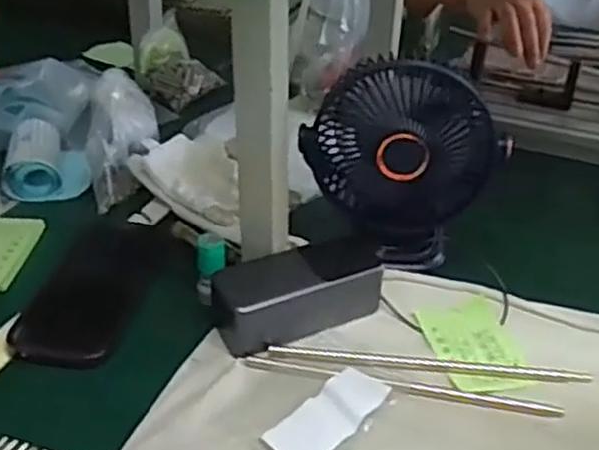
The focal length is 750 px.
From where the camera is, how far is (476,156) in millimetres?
604

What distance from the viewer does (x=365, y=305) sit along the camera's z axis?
23.85 inches

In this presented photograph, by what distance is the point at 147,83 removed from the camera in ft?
3.169

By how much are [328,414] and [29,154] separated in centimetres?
44.8

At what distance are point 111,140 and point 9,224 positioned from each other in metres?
0.125

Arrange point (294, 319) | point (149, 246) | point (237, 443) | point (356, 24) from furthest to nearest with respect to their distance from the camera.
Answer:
point (356, 24) → point (149, 246) → point (294, 319) → point (237, 443)

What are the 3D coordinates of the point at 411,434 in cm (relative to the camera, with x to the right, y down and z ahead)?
(7.5, 14.0, 50.3)

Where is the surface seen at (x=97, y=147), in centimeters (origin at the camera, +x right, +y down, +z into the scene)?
(-20.0, -7.7, 74.5)

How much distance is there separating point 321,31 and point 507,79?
246 millimetres

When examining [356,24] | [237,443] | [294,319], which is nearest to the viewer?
[237,443]

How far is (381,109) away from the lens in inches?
24.54

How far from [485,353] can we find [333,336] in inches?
4.69

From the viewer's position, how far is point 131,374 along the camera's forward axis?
552 mm

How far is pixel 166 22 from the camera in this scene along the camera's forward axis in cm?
99.8

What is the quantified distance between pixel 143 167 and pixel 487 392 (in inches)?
15.96

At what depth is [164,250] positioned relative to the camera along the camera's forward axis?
2.248 feet

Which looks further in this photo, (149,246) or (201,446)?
(149,246)

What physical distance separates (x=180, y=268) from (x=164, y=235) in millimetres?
63

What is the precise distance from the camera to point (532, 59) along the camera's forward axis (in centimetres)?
88.4

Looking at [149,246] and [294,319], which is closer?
[294,319]

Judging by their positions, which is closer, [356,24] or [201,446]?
[201,446]

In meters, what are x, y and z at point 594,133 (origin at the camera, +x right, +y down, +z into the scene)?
(0.346, -0.107, 0.867)

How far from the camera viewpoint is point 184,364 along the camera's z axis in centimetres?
56.1
